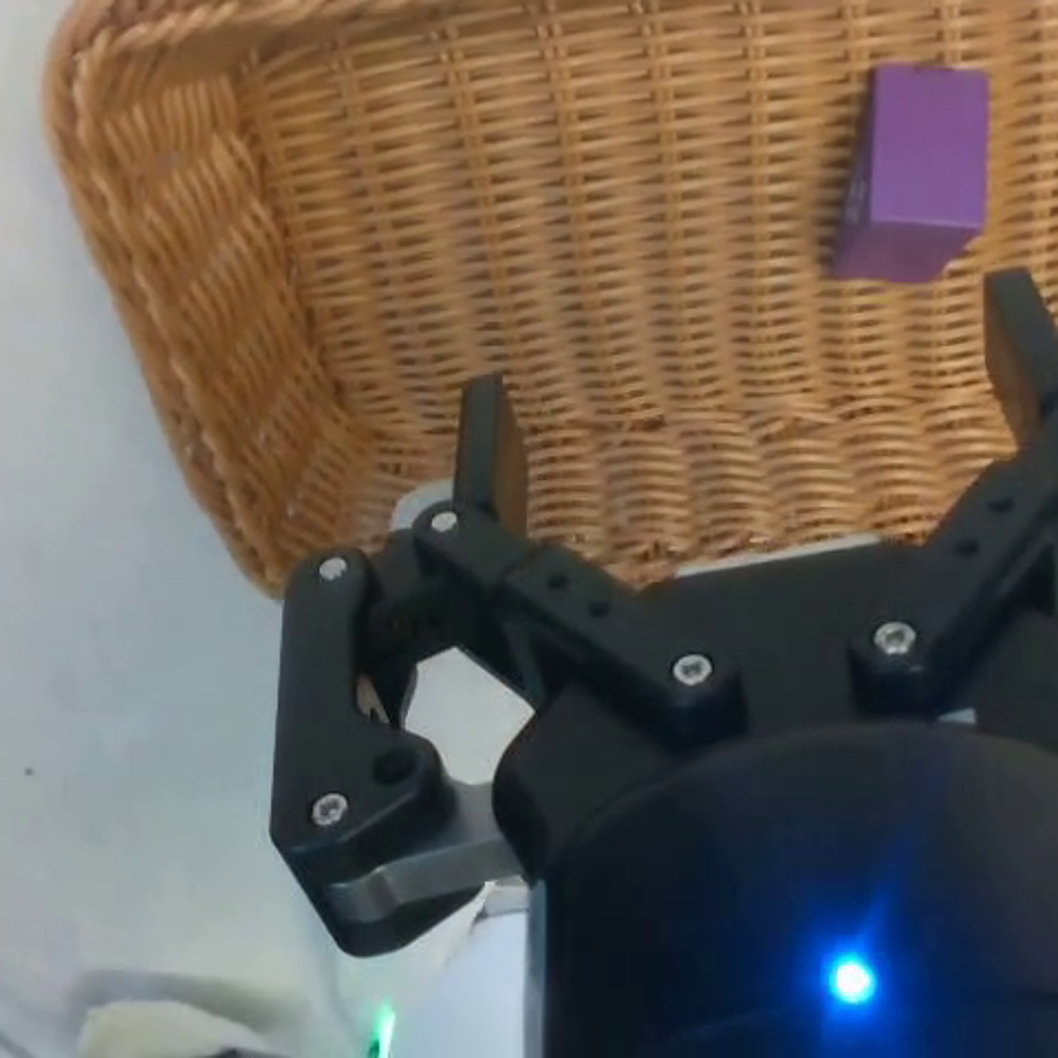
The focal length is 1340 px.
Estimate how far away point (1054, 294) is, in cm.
38.4
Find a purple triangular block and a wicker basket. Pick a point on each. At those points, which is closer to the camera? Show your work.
Purple triangular block: at (913, 170), depth ≈ 34.1 cm
Wicker basket: at (406, 329), depth ≈ 40.0 cm
Depths: 34.1 < 40.0
Closer: purple triangular block
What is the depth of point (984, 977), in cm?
9.9
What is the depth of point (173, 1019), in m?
0.611
